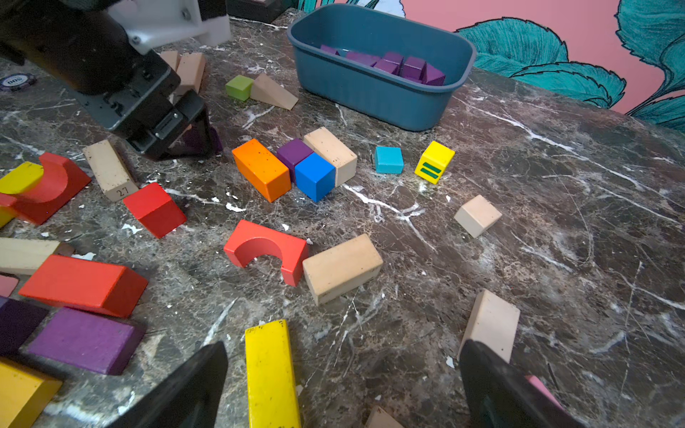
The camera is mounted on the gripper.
Looking at the purple cube at column 82, row 339 and the orange block at column 265, row 171, what sits nearer the lens is the purple cube.
When the yellow bar at column 272, row 396 and the blue cube at column 315, row 173 are compared by distance to the camera, the closer is the yellow bar.
Lengthwise, the orange block at column 265, row 171 comes in at around 7 cm.
To fit around the blue cube at column 315, row 173, the fingers should spread 4 cm.
The physical width of the orange block at column 265, row 171 comes out to 4 cm.
